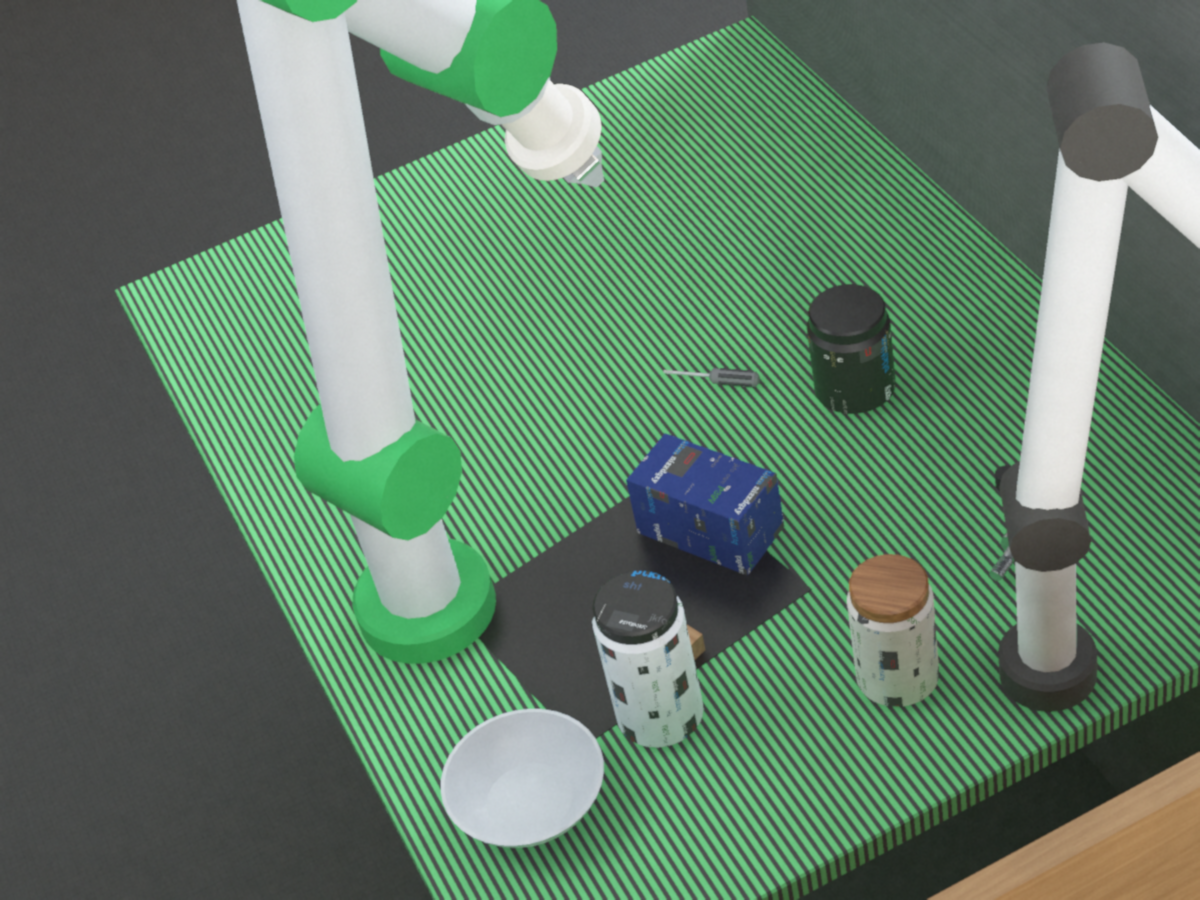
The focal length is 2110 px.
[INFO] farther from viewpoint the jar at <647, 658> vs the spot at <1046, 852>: jar at <647, 658>
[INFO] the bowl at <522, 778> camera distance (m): 1.8
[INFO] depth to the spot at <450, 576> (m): 1.8
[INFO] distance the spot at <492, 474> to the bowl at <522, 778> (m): 0.4
